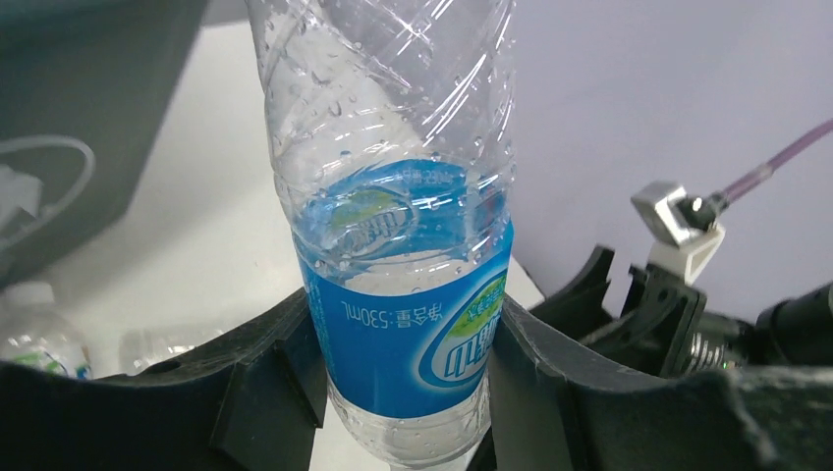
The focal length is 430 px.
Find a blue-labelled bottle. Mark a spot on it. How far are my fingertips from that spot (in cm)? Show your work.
Where the fingertips would meet: at (408, 287), depth ≈ 14.9 cm
Blue-labelled bottle: at (383, 174), depth ≈ 8.3 cm
Ahead = object depth - fingertip depth = 8.3 - 14.9 = -6.6 cm
Right of the fingertips ≈ -0.3 cm
Down from the fingertips ≈ -2.9 cm
Distance = √(ahead² + right² + down²) = √((-6.6)² + (-0.3)² + (-2.9)²) = 7.2 cm
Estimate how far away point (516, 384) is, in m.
0.093
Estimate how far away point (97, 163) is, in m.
0.287
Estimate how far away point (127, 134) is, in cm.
28.6
